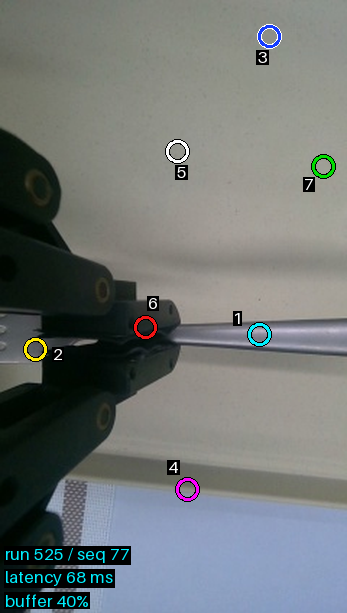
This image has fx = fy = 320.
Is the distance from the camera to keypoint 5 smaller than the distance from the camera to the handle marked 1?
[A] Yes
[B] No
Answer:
[B]
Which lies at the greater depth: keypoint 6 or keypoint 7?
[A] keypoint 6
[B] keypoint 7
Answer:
[B]
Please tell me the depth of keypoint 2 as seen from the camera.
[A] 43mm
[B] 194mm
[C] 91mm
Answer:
[C]
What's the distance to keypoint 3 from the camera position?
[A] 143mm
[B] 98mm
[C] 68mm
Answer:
[A]
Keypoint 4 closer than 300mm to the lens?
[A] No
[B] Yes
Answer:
[B]
